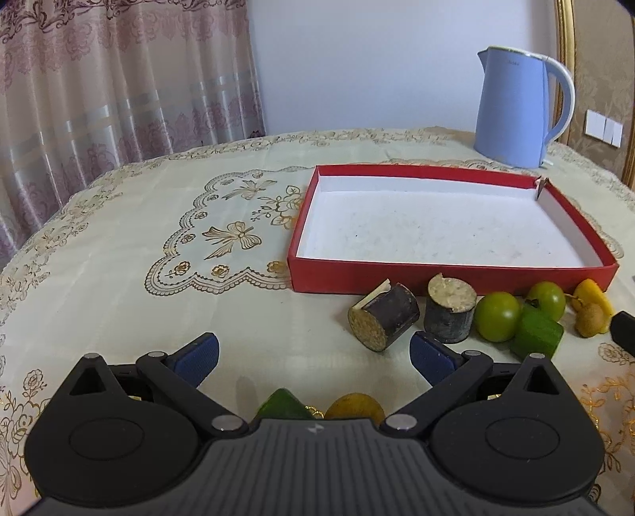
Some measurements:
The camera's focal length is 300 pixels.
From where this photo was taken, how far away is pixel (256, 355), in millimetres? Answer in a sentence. That's 184 millimetres.
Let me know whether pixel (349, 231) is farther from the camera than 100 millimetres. Yes
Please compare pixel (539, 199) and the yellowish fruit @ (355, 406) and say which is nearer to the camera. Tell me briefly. The yellowish fruit @ (355, 406), I think.
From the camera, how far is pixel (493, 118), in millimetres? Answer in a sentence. Its depth is about 429 millimetres.
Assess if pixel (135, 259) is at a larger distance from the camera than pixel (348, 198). No
